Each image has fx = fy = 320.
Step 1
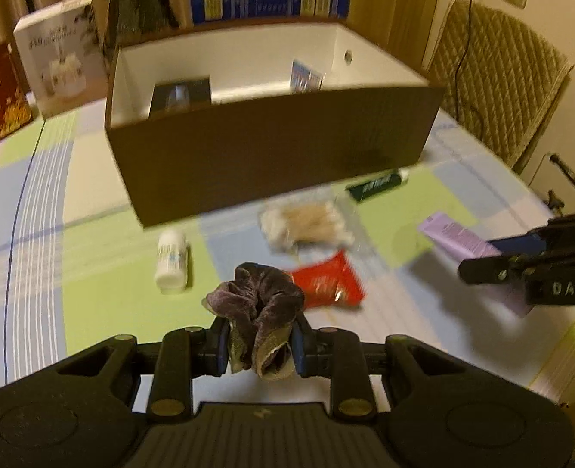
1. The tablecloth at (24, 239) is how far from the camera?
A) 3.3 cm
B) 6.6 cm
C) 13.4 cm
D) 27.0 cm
D
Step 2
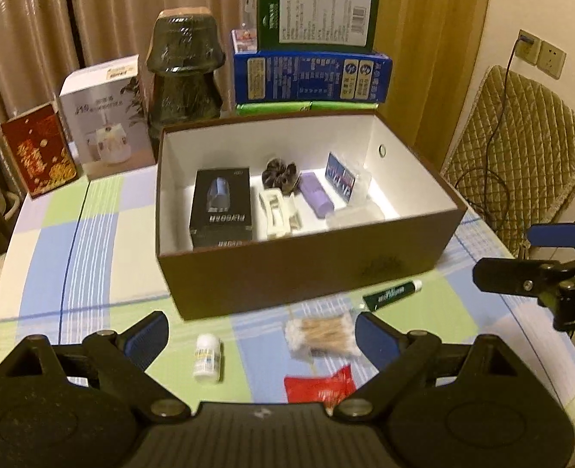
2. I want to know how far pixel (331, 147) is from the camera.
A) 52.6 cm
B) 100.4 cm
A
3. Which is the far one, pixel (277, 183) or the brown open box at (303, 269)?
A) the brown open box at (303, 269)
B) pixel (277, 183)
B
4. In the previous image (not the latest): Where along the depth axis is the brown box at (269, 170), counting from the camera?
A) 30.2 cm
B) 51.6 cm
A
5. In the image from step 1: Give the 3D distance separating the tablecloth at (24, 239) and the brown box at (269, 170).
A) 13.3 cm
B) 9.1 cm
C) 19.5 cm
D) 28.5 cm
D
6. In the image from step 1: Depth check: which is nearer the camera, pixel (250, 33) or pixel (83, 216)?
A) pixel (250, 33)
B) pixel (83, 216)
B
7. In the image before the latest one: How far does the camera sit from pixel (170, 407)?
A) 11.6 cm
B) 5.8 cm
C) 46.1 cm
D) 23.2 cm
B
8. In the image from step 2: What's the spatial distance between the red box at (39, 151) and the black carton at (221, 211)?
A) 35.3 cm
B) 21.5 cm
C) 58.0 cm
A
